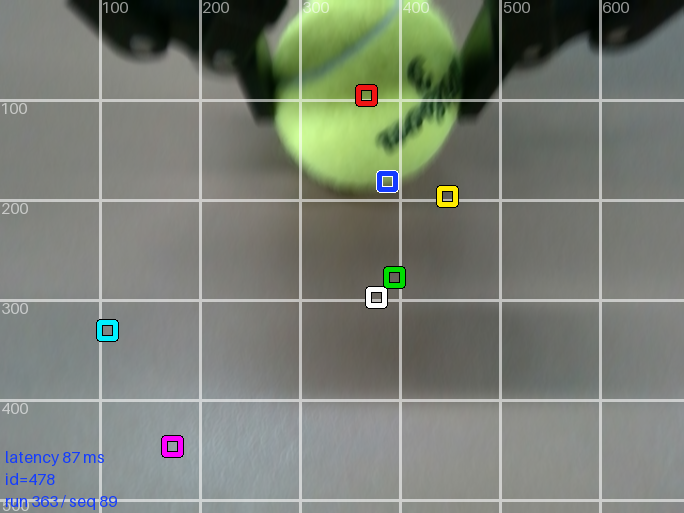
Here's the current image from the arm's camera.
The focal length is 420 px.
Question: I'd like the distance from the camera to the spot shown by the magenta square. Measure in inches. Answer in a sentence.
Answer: It's 5.4 inches away.

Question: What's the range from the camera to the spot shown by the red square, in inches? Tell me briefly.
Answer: 4.8 inches or so.

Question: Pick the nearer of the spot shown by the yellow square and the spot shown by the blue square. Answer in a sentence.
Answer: The spot shown by the blue square is nearer.

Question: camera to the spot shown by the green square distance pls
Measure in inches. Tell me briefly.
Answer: About 6.2 inches from the camera.

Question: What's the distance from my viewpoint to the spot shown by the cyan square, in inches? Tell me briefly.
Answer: Approximately 5.8 inches.

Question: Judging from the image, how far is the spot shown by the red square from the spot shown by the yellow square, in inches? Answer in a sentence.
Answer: It comes to 2.6 inches.

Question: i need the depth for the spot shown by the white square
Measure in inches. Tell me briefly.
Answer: Roughly 6.1 inches.

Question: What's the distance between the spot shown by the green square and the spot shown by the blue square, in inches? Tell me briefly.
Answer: Best guess: 1.5 inches.

